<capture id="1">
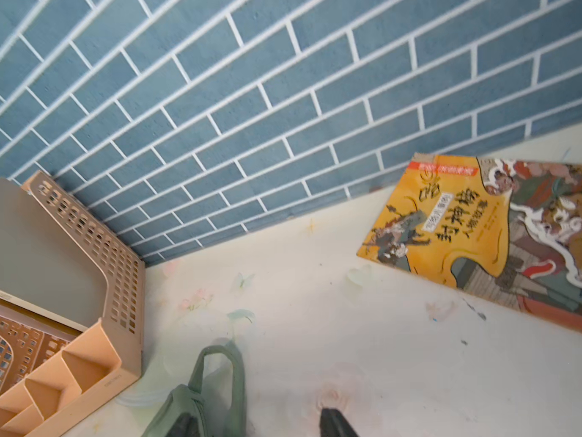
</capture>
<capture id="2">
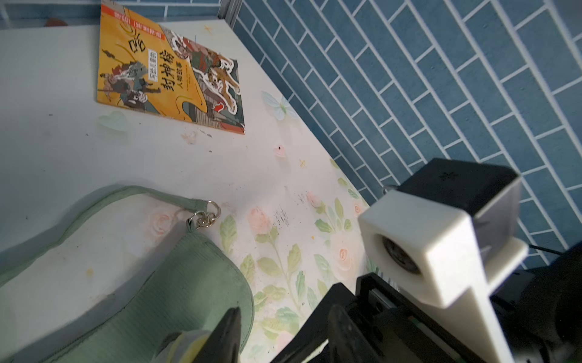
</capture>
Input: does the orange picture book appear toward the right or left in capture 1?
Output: Right.
